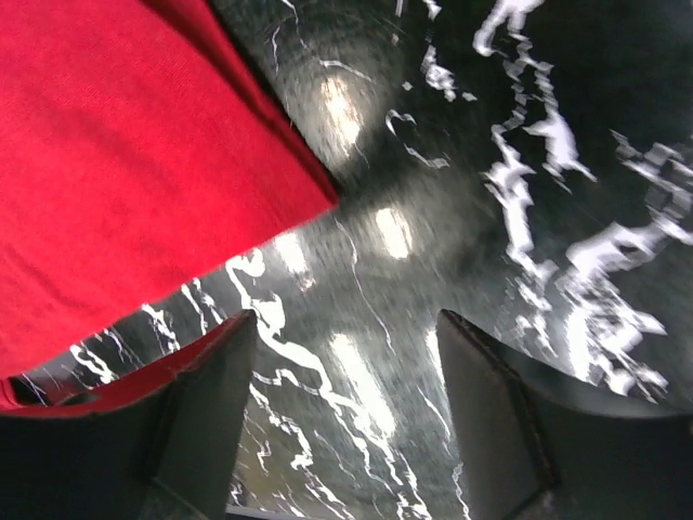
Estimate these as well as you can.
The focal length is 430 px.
Prompt: Depth estimate for point [167, 307], please.
Response: Maybe 0.221 meters.

Prompt: Camera distance of point [607, 339]?
Response: Approximately 0.149 meters.

Prompt: Tell me the distance from the viewpoint to point [210, 411].
Response: I'd estimate 0.096 meters.

